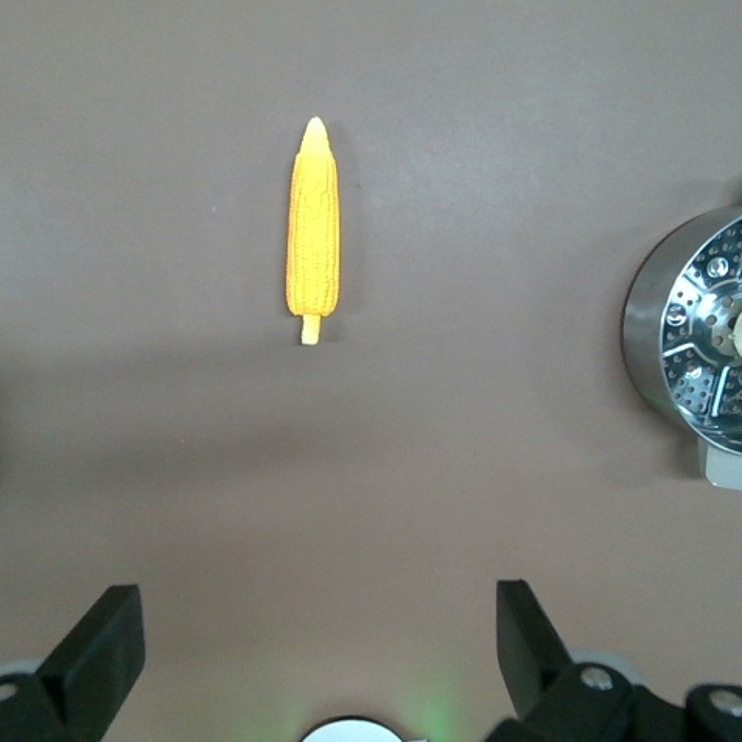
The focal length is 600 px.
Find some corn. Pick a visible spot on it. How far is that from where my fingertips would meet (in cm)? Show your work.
Where the fingertips would meet: pixel (322, 590), depth ≈ 16.4 cm
Corn: pixel (313, 229), depth ≈ 54.6 cm
Forward = object depth − fingertip depth = 54.6 − 16.4 = 38.2 cm
Right of the fingertips ≈ -3.3 cm
Down from the fingertips ≈ -18.8 cm
Straight-line distance = √(forward² + right² + down²) = √(38.2² + (-3.3)² + (-18.8)²) = 42.7 cm
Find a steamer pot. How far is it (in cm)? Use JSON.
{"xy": [719, 397], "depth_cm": 61.3}
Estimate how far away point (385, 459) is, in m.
0.633
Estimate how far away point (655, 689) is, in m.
0.692
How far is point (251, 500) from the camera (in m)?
0.641
